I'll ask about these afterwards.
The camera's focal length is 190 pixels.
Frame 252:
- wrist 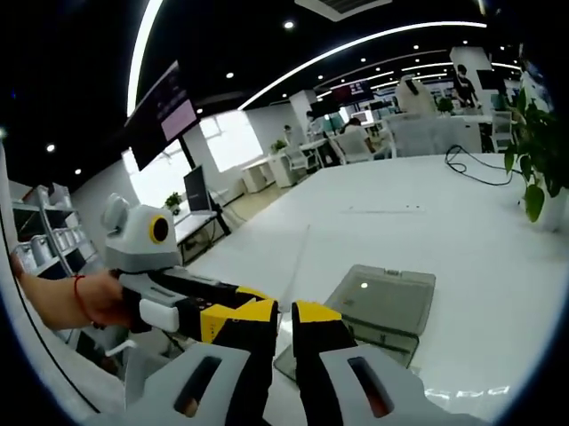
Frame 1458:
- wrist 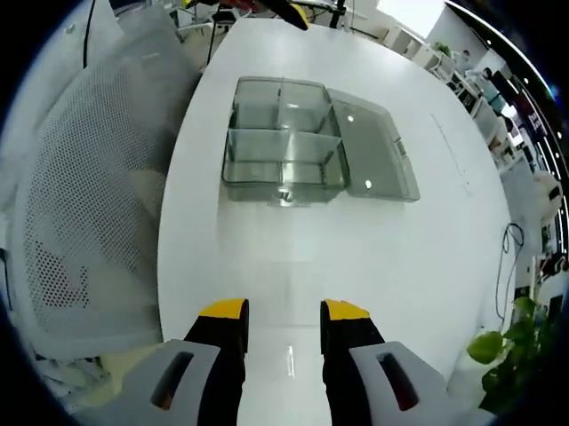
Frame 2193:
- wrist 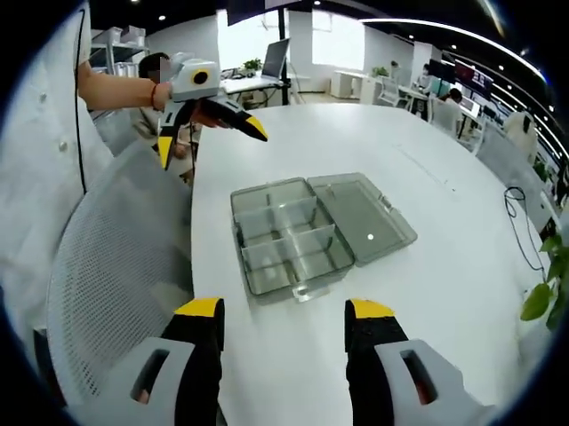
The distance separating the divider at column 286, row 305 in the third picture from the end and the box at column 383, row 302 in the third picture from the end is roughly 0.19 m.
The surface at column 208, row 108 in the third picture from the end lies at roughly 4.32 m from the camera.
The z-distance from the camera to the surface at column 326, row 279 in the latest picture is 0.18 m.
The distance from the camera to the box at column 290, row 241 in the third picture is 0.21 m.
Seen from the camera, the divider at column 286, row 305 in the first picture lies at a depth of 0.35 m.
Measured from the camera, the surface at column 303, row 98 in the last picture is 3.76 m away.
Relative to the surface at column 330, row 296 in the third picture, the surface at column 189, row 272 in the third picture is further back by 0.05 m.
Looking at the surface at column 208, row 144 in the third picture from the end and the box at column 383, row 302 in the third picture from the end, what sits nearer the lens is the box at column 383, row 302 in the third picture from the end.
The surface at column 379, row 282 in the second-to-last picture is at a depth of 0.19 m.
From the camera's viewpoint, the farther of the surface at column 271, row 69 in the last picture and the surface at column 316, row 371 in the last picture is the surface at column 271, row 69 in the last picture.
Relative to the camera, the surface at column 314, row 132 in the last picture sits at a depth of 0.52 m.
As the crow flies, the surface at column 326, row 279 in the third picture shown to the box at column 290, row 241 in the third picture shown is 0.06 m.
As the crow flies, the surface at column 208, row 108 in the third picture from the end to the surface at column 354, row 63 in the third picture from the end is 4.32 m.
